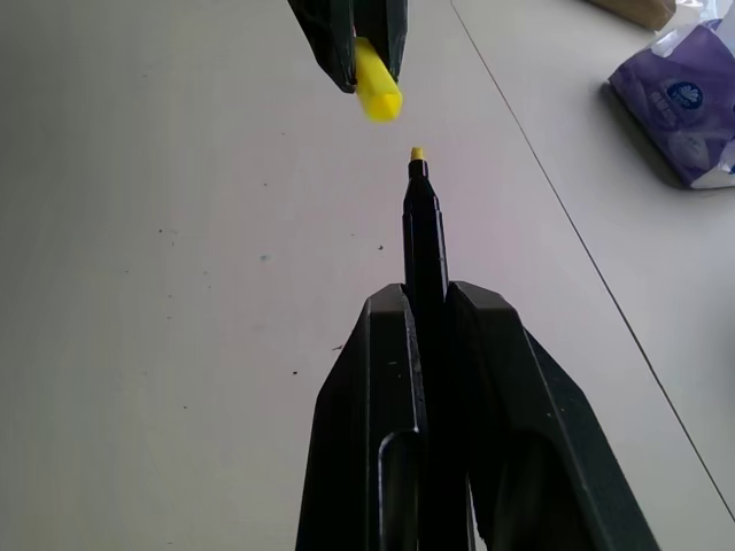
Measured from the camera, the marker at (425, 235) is 101 mm away.
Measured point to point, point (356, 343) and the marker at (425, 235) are 37 mm apart.
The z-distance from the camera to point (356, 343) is 74 mm.
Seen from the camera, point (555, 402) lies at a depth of 61 mm.
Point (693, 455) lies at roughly 236 mm from the camera.
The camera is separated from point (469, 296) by 82 mm.
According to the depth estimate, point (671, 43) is 350 mm from the camera.
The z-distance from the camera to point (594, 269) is 290 mm.
